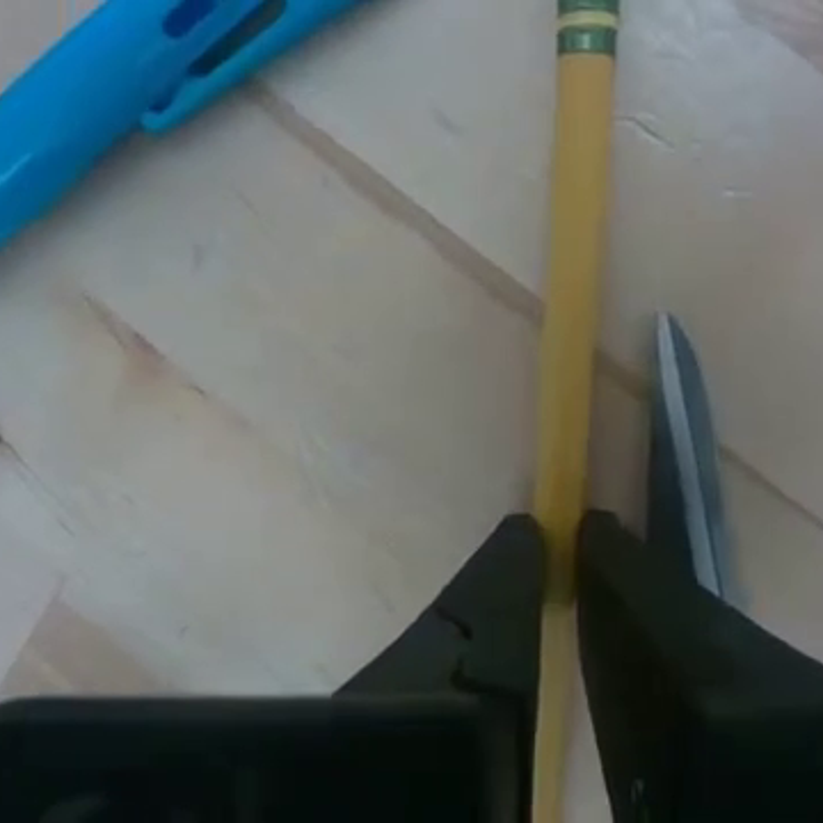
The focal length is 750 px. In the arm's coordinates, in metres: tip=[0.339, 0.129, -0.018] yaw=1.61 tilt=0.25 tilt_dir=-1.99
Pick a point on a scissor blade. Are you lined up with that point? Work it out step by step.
Scissor blade: at (684, 522)
Spot straight below the gripper: (552, 534)
Error right in the image ≈ 0.018 m
Error up in the image ≈ 0.004 m
Image right, in the arm's axes = (cos(yaw), sin(yaw)) = (cos(1.61), sin(1.61)) = (-0.039, 0.999)
Image up, in the arm's axes = (-sin(yaw), cos(yaw)) = (-0.999, -0.039)
Move = error right * image right + error up * image up = 0.018 * (-0.039, 0.999) + 0.004 * (-0.999, -0.039) = (-0.005, 0.018) m
Target = tip + move = (0.339, 0.129) + (-0.005, 0.018) = (0.334, 0.147) m
Length of the move = sqrt((-0.005)^2 + 0.018^2) = 0.019 m
Lined up (within 0.02 m)? 0.019 < 0.02, so yes
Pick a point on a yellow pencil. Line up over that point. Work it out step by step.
Yellow pencil: at (586, 113)
Spot straight below the gripper: (552, 534)
Error right in the image ≈ 0.002 m
Error up in the image ≈ 0.059 m
Image right, in the arm's axes = (cos(yaw), sin(yaw)) = (cos(1.61), sin(1.61)) = (-0.039, 0.999)
Image up, in the arm's axes = (-sin(yaw), cos(yaw)) = (-0.999, -0.039)
Move = error right * image right + error up * image up = 0.002 * (-0.039, 0.999) + 0.059 * (-0.999, -0.039) = (-0.059, 0.000) m
Target = tip + move = (0.339, 0.129) + (-0.059, 0.000) = (0.280, 0.129) m
Length of the move = sqrt((-0.059)^2 + 0.000^2) = 0.059 m
Lined up before the move (within 0.02 m)? 0.059 >= 0.02, so no
